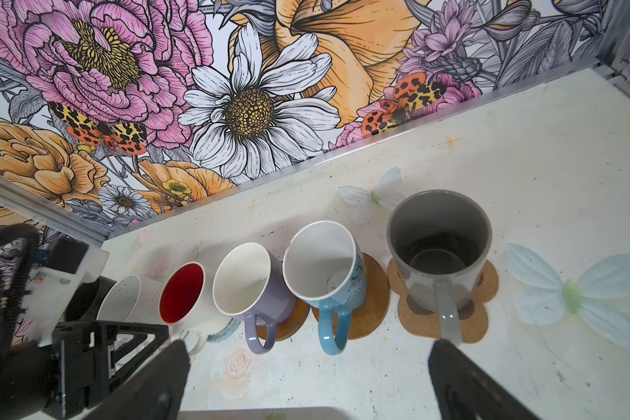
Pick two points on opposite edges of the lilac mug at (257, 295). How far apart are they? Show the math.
Actual size ~ 11.0 cm
Endpoints: (226, 256), (279, 323)
Size in the image = sqrt((279 - 226)**2 + (323 - 256)**2) = 85 px
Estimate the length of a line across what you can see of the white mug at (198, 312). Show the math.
Actual size ~ 10.6 cm
Endpoints: (169, 279), (216, 333)
Size in the image = sqrt((216 - 169)**2 + (333 - 279)**2) = 72 px
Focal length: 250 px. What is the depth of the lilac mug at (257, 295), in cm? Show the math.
Depth = focal length * actual size / size in the image = 250 * 11.0 / 85 = 32.4 cm
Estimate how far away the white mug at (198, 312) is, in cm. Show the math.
Depth = focal length * actual size / size in the image = 250 * 10.6 / 72 = 36.8 cm
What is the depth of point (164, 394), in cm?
7.7
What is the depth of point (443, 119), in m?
0.426
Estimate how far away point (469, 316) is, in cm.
26.6
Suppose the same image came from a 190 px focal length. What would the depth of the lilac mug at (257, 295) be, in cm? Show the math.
Depth = focal length * actual size / size in the image = 190 * 11.0 / 85 = 24.6 cm
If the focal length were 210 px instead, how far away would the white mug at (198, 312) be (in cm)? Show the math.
Depth = focal length * actual size / size in the image = 210 * 10.6 / 72 = 30.9 cm
